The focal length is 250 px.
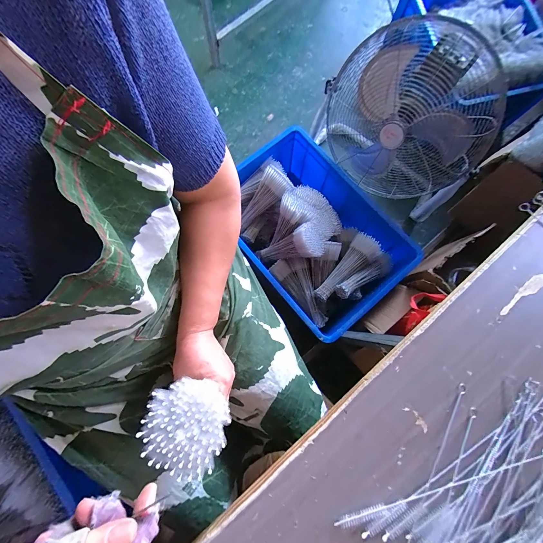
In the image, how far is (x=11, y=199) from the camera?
0.473ft

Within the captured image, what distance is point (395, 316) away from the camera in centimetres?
72.7

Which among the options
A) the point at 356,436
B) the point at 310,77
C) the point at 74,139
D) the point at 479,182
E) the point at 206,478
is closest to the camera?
the point at 74,139

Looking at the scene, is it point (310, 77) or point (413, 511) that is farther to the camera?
point (310, 77)

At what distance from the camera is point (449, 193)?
82.6 centimetres

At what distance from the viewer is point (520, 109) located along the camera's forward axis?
0.83 meters

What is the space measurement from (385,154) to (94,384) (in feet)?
3.05

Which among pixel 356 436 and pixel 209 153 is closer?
pixel 209 153

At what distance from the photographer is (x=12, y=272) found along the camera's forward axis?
0.16 metres

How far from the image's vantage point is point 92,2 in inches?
5.04

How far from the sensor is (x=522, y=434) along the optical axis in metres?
0.28

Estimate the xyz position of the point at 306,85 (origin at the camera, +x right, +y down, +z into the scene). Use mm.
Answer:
(170, -905, 1241)

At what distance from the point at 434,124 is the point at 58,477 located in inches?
44.63

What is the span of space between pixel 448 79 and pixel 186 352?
85.8 centimetres

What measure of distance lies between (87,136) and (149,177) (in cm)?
4.5

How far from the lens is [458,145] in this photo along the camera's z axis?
0.72 m

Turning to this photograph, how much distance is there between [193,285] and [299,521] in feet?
0.92

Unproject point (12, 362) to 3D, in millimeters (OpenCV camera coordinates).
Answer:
(-187, 66, 184)

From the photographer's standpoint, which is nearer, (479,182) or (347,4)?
(479,182)

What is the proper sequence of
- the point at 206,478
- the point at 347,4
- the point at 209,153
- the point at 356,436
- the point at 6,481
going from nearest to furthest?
the point at 209,153 < the point at 356,436 < the point at 206,478 < the point at 6,481 < the point at 347,4

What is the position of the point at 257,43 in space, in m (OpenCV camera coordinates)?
(-0.080, -1.268, 1.417)

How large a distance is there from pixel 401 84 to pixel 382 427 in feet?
2.67

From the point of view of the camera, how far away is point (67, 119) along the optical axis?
0.14 m
